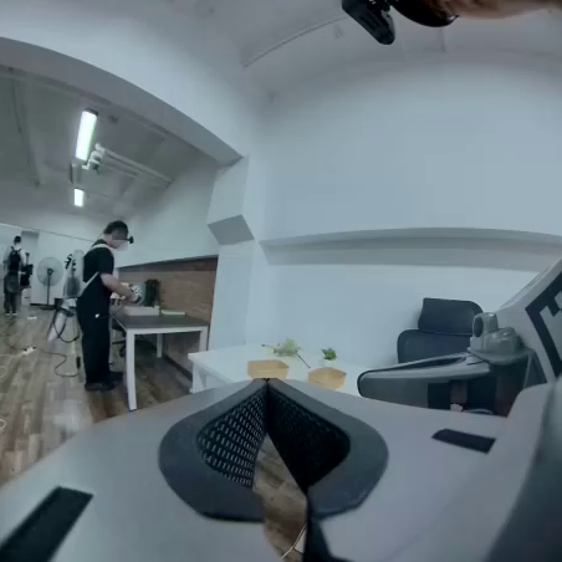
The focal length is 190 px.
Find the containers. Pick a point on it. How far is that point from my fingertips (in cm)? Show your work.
Where the fingertips would meet: at (276, 371), depth ≈ 11.0 cm
Containers: at (270, 369), depth ≈ 73.4 cm
Ahead = object depth − fingertip depth = 73.4 − 11.0 = 62.4 cm
Right of the fingertips ≈ 1.9 cm
Down from the fingertips ≈ 29.6 cm
Distance = √(ahead² + right² + down²) = √(62.4² + 1.9² + 29.6²) = 69.1 cm
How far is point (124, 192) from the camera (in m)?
3.506
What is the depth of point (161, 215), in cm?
277.6
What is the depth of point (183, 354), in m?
2.137
